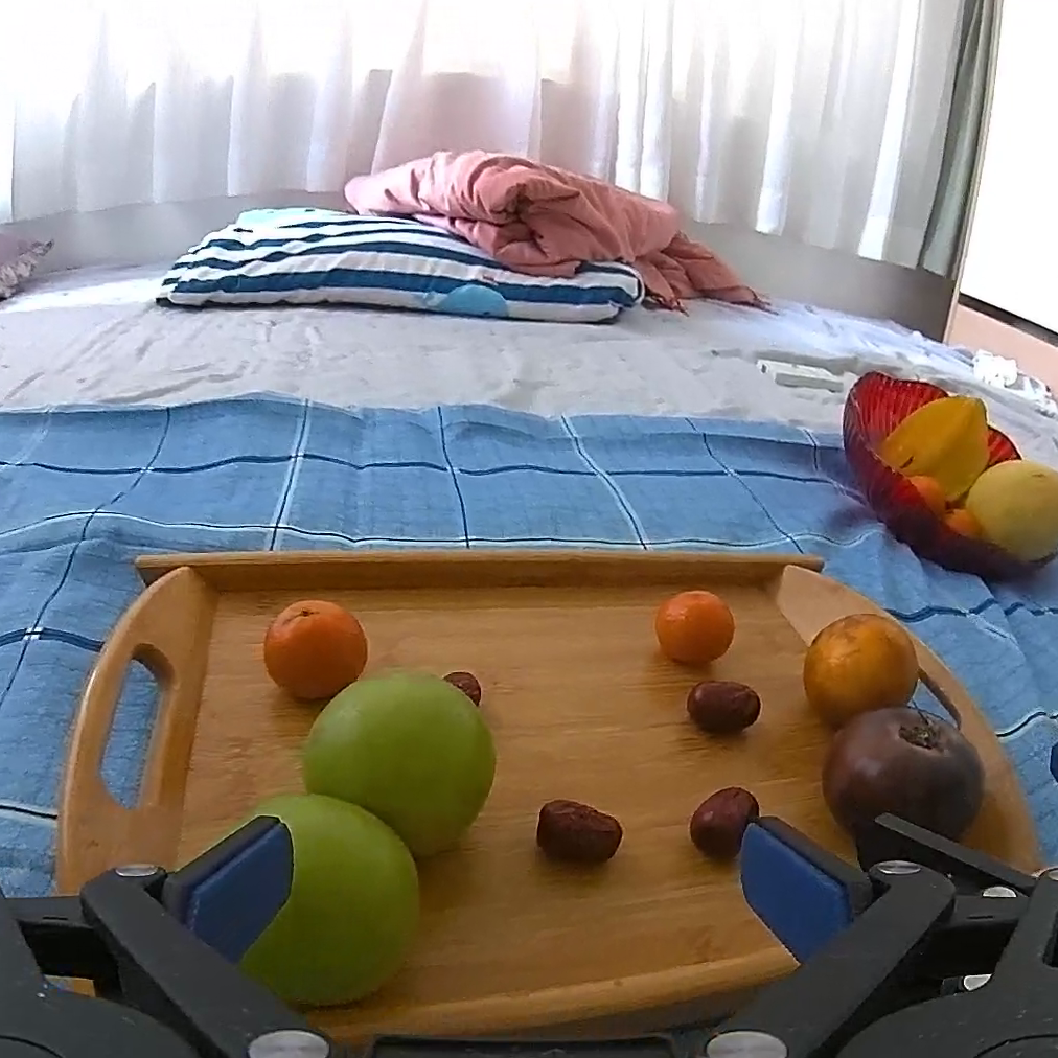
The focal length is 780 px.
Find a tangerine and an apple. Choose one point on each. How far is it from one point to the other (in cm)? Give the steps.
Tangerine: at (314, 644), depth ≈ 29.7 cm
Apple: at (400, 743), depth ≈ 22.7 cm
Gap in the image plane ≈ 5.3 cm
Depth gap = 29.7 - 22.7 = 7.0 cm
Total distance = sqrt(gap in the image plane^2 + depth gap^2) = sqrt(5.3^2 + 7.0^2) = 8.8 cm
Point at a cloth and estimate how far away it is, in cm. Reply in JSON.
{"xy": [534, 214], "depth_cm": 100.6}
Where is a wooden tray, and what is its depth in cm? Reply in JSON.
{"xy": [523, 942], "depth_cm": 23.3}
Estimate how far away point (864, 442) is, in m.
0.540
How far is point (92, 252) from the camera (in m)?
1.312
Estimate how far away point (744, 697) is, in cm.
31.9
